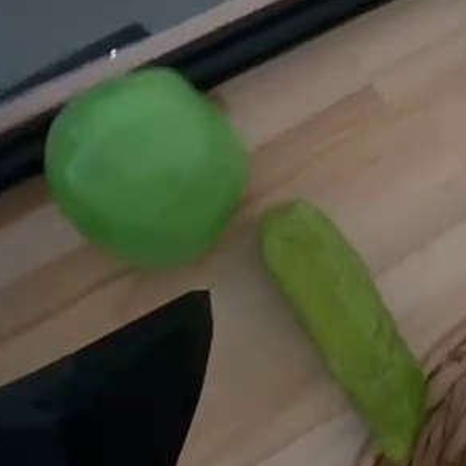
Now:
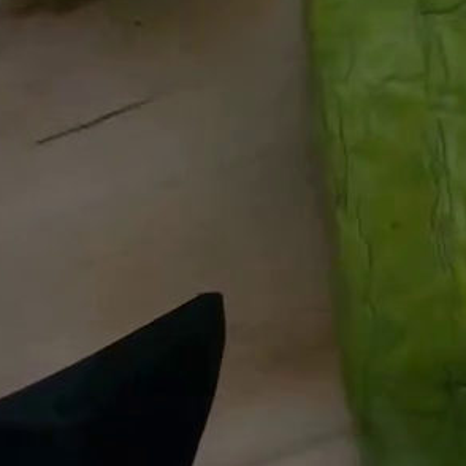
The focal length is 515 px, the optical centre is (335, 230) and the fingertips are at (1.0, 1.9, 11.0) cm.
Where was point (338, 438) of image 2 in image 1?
[340, 414]
